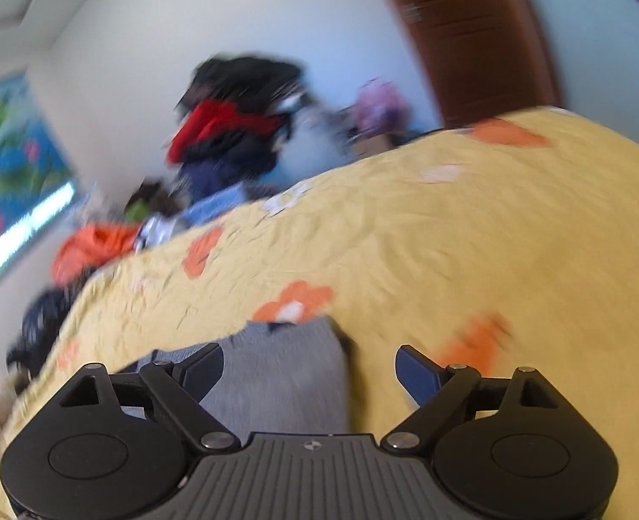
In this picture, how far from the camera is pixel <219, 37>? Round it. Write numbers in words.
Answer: One hundred seventy-eight centimetres.
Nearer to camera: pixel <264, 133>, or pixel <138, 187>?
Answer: Pixel <264, 133>.
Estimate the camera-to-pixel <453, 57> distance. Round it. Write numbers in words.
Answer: One hundred sixty-six centimetres.
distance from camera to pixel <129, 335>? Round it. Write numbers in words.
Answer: Forty-six centimetres.
